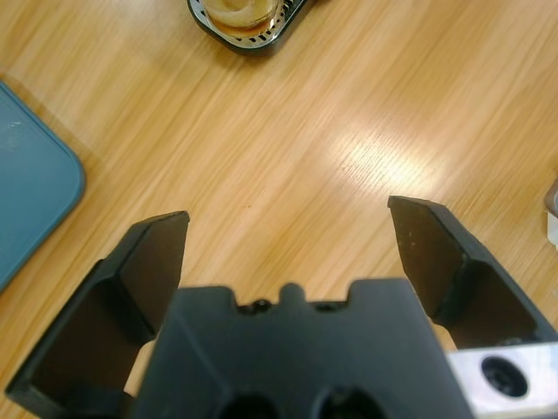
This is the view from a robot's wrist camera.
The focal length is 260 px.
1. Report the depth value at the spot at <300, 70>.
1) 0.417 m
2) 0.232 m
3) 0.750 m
2) 0.232 m
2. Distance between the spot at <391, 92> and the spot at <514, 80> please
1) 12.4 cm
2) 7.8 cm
1) 12.4 cm
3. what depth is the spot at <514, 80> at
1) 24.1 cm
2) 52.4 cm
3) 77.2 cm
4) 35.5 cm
1) 24.1 cm
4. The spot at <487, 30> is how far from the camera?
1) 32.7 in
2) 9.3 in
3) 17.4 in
2) 9.3 in
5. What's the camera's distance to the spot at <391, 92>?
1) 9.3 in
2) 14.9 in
1) 9.3 in
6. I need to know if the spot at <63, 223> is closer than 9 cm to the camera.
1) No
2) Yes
1) No
